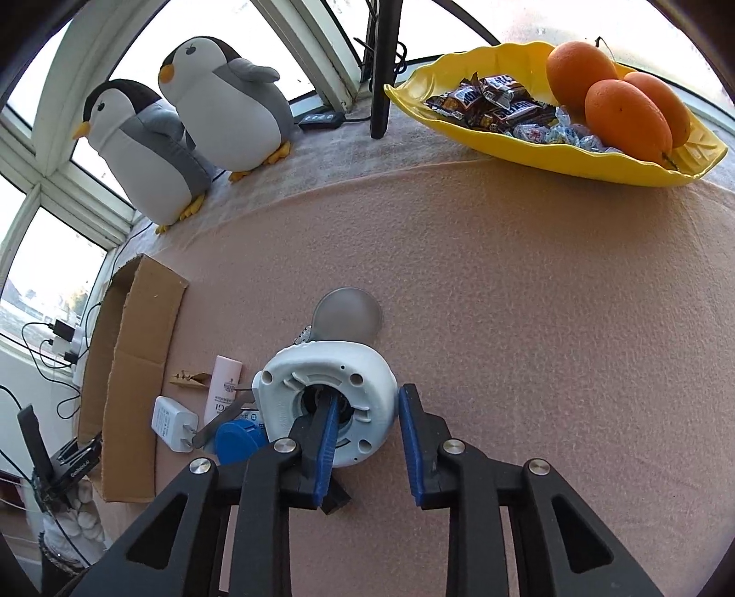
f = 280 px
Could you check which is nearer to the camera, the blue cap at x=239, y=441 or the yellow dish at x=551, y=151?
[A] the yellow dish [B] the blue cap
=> [A]
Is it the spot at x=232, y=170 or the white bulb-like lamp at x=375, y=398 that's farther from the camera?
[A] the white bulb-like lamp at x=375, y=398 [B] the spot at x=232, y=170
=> [B]
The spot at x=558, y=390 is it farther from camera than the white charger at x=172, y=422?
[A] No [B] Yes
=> [A]
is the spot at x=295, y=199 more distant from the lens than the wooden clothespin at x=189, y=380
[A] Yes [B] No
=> [A]
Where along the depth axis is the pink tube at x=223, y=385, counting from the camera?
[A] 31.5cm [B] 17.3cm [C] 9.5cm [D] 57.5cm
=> [B]
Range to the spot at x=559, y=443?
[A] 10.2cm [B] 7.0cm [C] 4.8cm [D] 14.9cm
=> [A]
